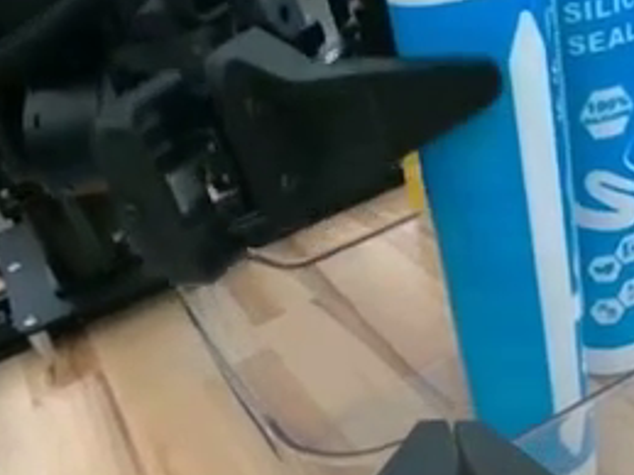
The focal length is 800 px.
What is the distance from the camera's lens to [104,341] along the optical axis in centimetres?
53.7

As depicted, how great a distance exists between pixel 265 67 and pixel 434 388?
21.9 centimetres

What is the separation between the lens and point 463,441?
0.094 metres

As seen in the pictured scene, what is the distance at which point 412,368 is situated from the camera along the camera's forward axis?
0.417 m

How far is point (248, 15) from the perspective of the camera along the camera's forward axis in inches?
11.25

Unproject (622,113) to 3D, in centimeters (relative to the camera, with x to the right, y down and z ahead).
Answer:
(12.1, -4.8, 31.1)

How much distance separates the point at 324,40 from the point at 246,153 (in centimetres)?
8.6

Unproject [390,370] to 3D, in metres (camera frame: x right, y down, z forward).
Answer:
(0.040, 0.072, 0.423)

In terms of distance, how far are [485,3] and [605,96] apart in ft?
0.358

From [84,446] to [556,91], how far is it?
12.53 inches

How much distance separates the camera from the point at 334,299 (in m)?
0.505

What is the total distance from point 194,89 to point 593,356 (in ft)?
0.754

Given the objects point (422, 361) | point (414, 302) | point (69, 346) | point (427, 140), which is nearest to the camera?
point (427, 140)

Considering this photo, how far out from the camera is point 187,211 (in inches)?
9.09

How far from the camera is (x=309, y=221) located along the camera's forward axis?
9.82 inches

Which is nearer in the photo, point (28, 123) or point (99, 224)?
point (28, 123)

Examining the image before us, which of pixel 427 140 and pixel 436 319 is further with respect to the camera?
pixel 436 319

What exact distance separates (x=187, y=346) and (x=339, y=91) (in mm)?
304

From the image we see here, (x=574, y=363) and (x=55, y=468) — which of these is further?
(x=55, y=468)

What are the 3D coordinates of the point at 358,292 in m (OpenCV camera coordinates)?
(0.028, 0.036, 0.503)

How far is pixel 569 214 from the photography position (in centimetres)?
26.3

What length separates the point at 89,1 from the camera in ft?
1.010

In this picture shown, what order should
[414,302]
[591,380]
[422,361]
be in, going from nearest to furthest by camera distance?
1. [591,380]
2. [422,361]
3. [414,302]
